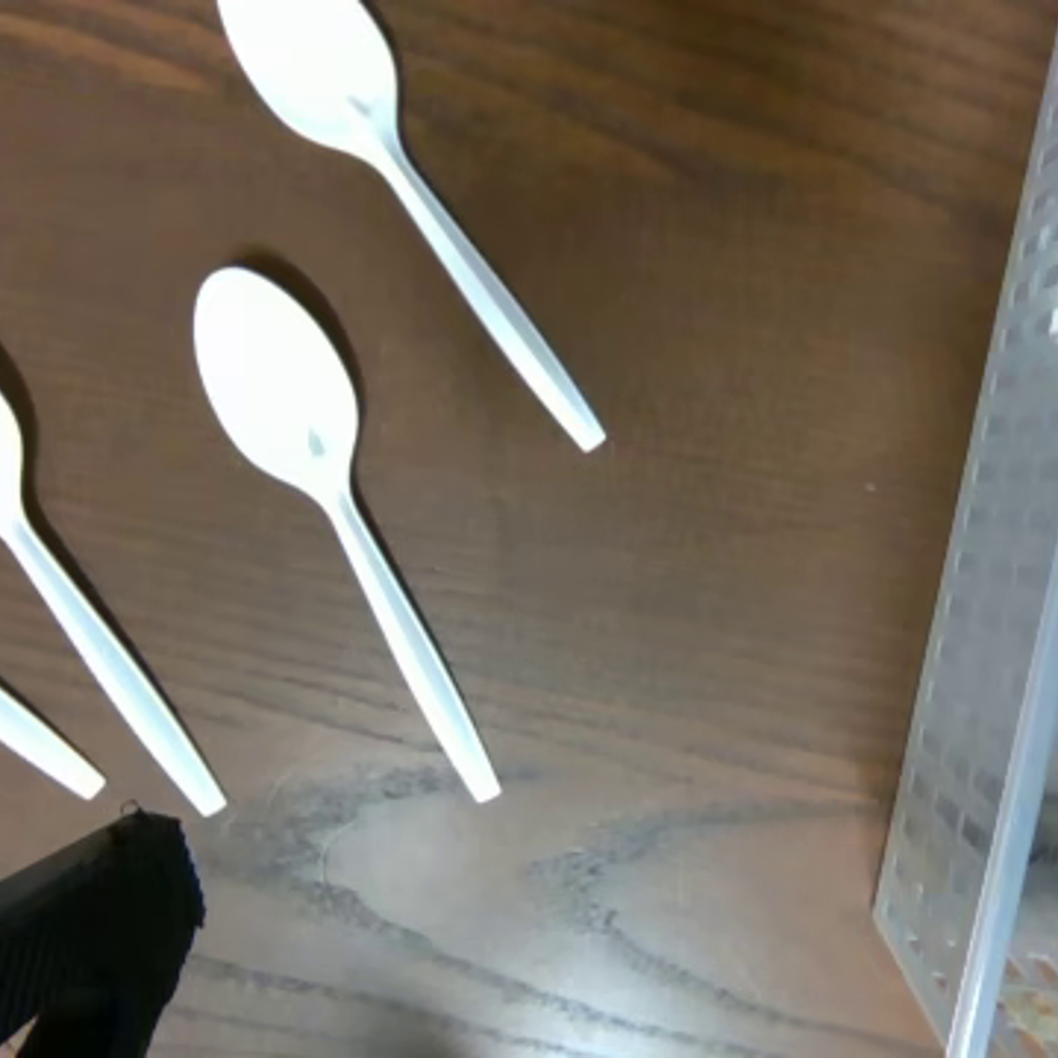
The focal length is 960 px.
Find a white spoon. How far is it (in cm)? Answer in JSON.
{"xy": [277, 380], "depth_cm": 26.8}
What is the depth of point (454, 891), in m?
0.288
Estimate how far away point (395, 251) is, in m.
0.275
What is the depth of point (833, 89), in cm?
28.5
